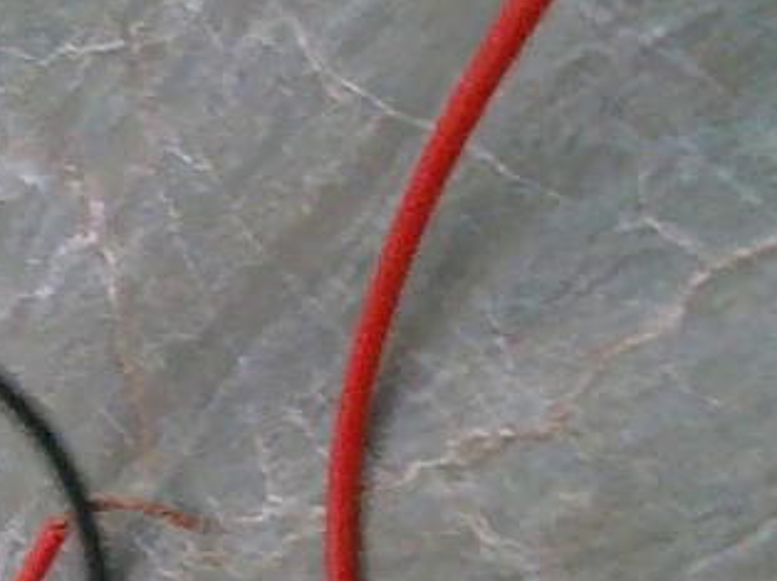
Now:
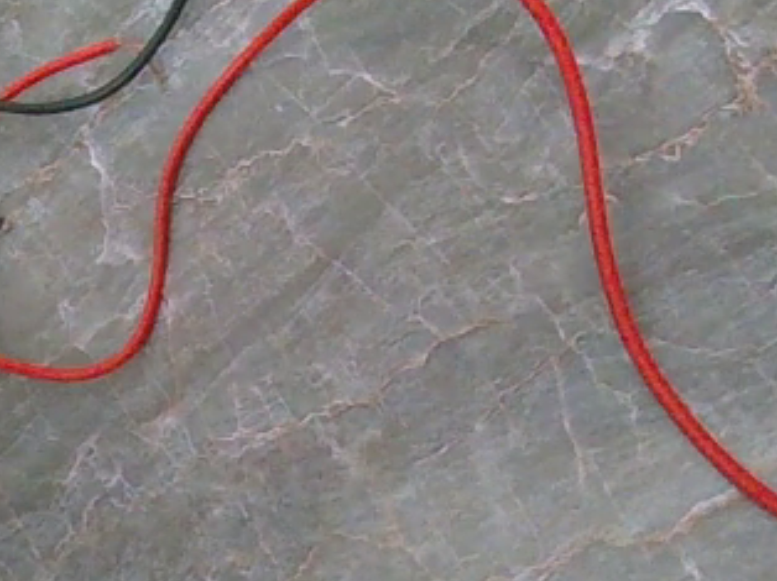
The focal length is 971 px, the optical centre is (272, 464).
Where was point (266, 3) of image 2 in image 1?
out of view
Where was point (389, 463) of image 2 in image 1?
[622, 568]
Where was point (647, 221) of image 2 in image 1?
out of view
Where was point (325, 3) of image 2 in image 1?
out of view
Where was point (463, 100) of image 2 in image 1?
out of view
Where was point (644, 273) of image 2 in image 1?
out of view
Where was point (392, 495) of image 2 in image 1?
out of view
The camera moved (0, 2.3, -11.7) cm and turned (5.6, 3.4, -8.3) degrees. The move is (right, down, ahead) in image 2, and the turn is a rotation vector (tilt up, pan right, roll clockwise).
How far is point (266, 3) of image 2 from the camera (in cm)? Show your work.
Match in image 1: out of view, so can't triangulate
Estimated depth ≈ 24.8 cm
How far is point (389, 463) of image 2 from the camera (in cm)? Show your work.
Match in image 1: (622, 568)
Lens distortion: small
With the camera's turn undone = (622, 568) rotated by (-5.6, -3.4, 8.3) degrees = (539, 708)
Disparity in y = 708 − 463 = 245 px
Pixels from centre = 708 − 464 = 244 px
Depth = (focal length × move down − pixels from centre × move ahead) ÷ disparity = (971 × 2.3 − 244 × (-11.7)) ÷ 245 = (2233.3 − (-2854.8)) ÷ 245 = 5088.1 ÷ 245 = 20.8 cm
